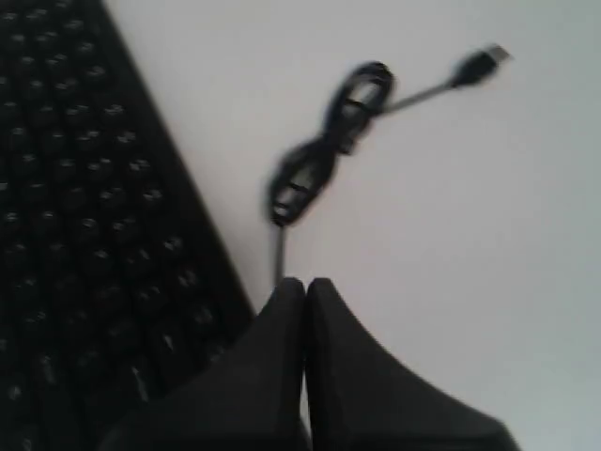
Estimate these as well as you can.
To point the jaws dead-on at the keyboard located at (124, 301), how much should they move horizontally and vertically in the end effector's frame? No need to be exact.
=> Shift 9 centimetres to the left and 5 centimetres down.
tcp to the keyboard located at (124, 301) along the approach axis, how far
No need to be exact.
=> Still 10 centimetres.
